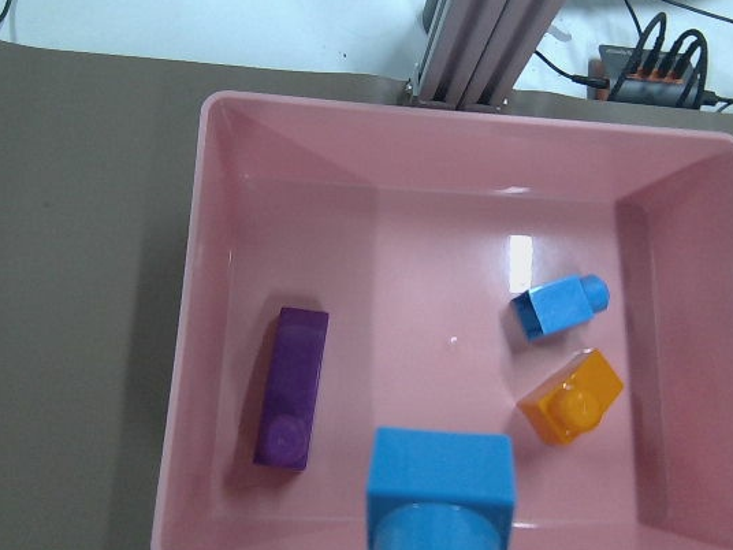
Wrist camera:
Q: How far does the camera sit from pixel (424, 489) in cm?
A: 14.2 cm
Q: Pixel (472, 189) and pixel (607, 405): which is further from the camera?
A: pixel (472, 189)
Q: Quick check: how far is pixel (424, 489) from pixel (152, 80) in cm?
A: 40.9 cm
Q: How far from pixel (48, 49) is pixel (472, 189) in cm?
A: 32.1 cm
